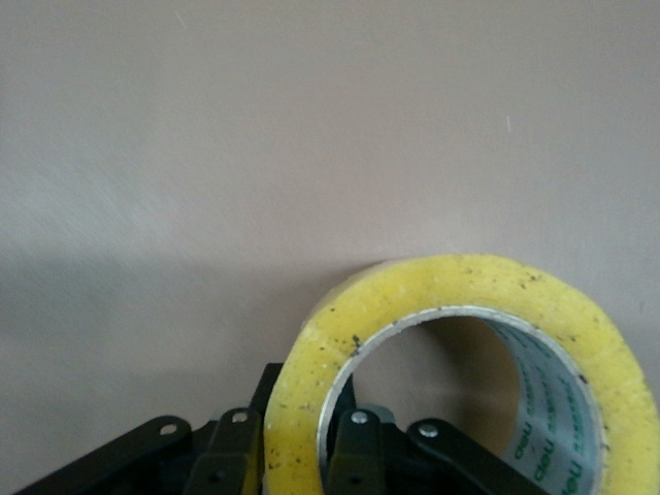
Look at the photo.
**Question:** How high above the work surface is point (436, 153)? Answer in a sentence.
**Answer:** Measured up from the work surface, point (436, 153) is at 0.0 cm.

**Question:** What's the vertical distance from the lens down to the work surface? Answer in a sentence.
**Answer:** The camera is 17.1 cm above the work surface.

